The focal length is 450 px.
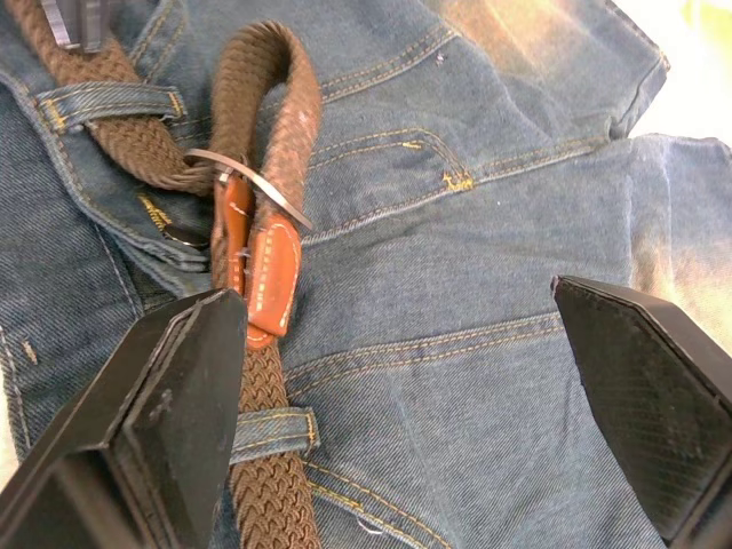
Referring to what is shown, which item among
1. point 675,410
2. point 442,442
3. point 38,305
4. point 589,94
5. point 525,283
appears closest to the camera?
point 675,410

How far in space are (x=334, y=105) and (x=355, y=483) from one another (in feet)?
0.568

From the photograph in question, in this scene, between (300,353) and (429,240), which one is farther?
(429,240)

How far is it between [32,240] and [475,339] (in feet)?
0.598

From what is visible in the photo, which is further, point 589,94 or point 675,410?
point 589,94

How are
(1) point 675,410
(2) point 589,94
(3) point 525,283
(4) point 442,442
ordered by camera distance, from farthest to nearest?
(2) point 589,94 → (3) point 525,283 → (4) point 442,442 → (1) point 675,410

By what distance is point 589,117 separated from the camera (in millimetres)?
300

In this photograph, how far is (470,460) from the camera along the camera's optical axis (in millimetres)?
192

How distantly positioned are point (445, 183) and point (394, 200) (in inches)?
1.45

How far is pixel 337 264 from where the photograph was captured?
19.2 centimetres

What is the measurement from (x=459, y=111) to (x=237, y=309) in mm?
209

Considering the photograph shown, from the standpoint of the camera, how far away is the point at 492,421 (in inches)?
8.01

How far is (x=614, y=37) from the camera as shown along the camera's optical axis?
37.2 centimetres

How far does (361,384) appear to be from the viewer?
0.177m

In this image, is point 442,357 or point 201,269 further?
point 442,357

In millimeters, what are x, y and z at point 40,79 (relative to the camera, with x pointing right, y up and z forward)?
(-113, 66, 153)

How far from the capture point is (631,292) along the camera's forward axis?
3.15 inches

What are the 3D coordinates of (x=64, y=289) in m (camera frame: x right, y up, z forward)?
(-0.100, -0.007, 0.147)

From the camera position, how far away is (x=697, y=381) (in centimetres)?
6.0

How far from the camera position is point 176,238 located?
0.510 ft

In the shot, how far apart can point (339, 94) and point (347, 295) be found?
0.111 meters

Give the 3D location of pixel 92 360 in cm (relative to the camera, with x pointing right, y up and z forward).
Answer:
(-8.8, -2.9, 14.1)

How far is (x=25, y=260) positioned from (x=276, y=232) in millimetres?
83
